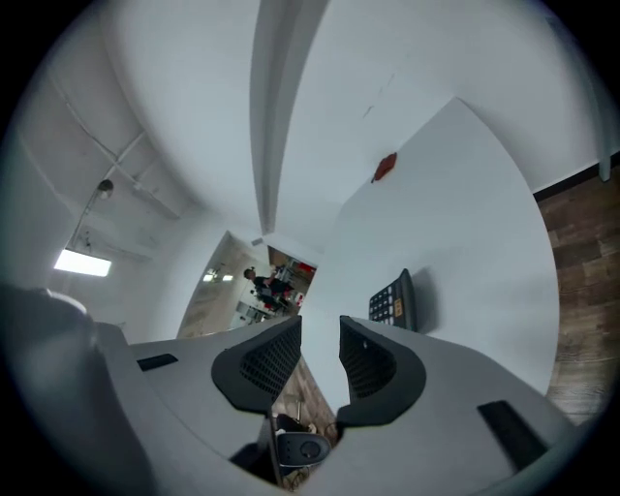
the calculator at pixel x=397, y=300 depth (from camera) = 8 inches
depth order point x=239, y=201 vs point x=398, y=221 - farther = point x=239, y=201
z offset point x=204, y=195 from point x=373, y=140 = 38 inches
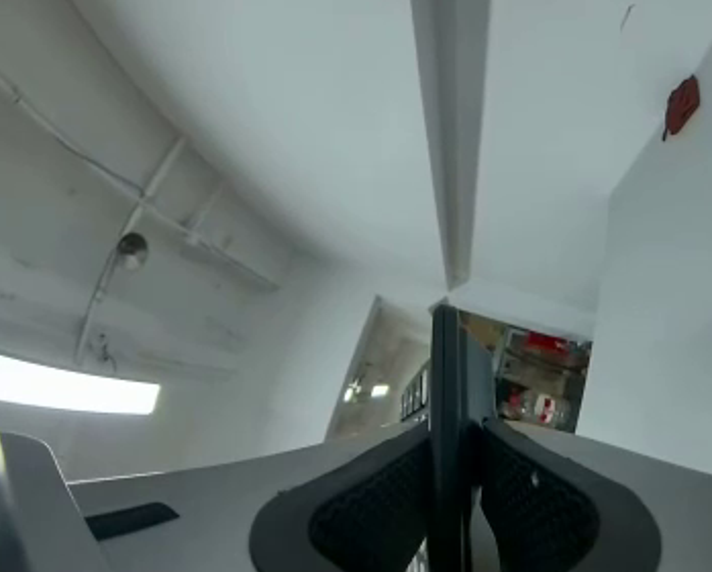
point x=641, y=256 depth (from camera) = 22 inches
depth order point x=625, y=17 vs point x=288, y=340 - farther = point x=288, y=340
